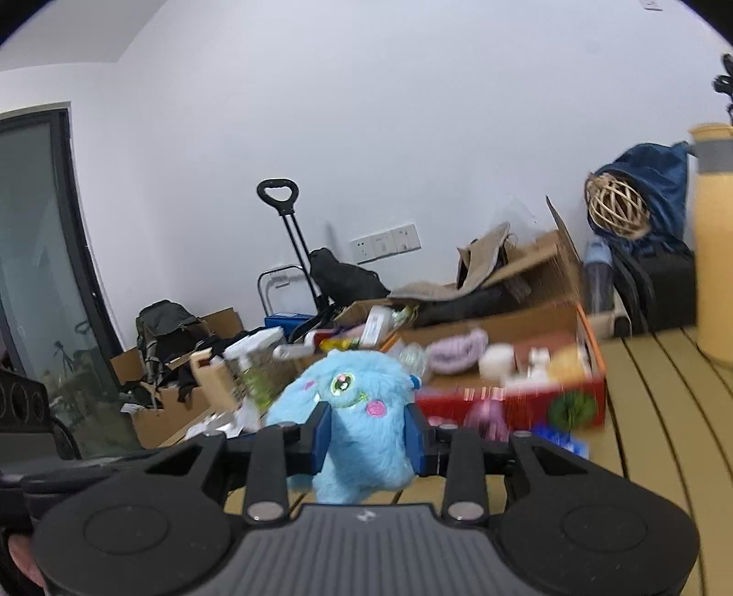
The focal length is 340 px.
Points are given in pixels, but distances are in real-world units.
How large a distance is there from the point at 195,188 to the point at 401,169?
3.402ft

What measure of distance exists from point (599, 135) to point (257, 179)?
127.5 cm

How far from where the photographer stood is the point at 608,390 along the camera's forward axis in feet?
1.14

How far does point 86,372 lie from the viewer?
4.591 ft

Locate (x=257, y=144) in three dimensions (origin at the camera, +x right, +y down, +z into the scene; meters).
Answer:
(-0.451, -0.766, 1.197)

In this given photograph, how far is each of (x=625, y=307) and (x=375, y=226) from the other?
85.6cm

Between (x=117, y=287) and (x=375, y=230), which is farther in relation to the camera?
(x=117, y=287)

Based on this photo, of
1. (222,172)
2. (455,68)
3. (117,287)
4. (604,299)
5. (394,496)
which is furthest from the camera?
(117,287)

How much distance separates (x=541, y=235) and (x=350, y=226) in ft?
2.16

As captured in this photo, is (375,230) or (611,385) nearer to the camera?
(611,385)

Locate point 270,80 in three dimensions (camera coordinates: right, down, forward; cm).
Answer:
(-39.1, -100.9, 105.7)

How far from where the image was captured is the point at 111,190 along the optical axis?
1.44 m

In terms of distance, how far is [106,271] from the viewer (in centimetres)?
146.4

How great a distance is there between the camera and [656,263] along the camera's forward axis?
0.56m

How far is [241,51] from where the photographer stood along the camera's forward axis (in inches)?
40.89

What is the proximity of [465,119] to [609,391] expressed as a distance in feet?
2.95

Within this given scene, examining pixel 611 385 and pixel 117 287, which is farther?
pixel 117 287

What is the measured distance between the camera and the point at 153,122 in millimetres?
1353

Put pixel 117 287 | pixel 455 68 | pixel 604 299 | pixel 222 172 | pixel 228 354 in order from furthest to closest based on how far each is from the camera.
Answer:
pixel 117 287
pixel 222 172
pixel 455 68
pixel 228 354
pixel 604 299

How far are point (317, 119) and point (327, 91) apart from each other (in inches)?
4.66

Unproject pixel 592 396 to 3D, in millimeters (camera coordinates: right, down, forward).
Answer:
(226, 66, 285)

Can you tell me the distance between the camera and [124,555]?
3.5cm

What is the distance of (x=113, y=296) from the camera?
4.924ft
